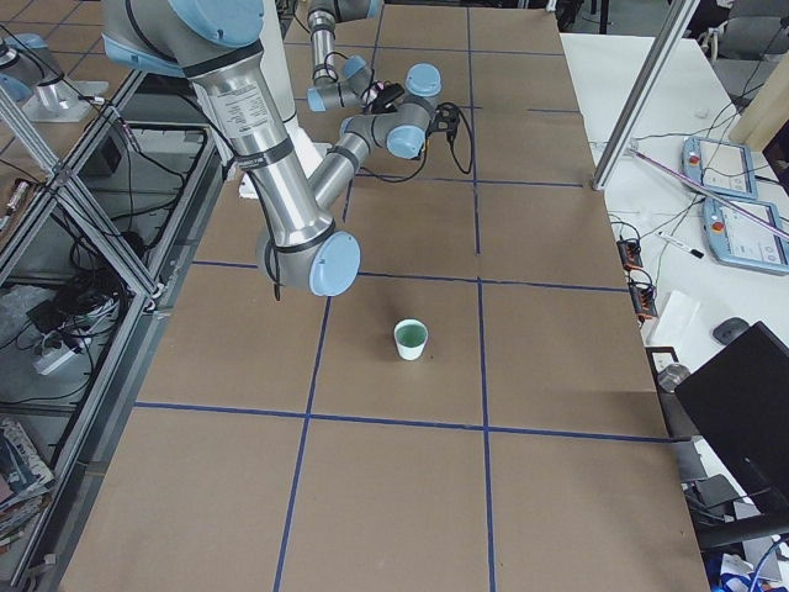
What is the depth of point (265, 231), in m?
0.891
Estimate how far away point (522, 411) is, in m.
1.030
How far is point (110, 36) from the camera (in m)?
0.637
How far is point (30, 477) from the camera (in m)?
1.536
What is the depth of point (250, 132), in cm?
66.3
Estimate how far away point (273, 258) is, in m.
0.832
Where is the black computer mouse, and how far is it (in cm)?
(730, 328), 122.2 cm
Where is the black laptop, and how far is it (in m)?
(739, 403), 0.830 m
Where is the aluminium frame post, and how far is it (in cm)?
(678, 21), 101.6 cm
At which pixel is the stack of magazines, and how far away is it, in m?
(26, 480), 1.523 m
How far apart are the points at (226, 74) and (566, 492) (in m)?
0.964
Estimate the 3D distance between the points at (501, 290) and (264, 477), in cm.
73.3
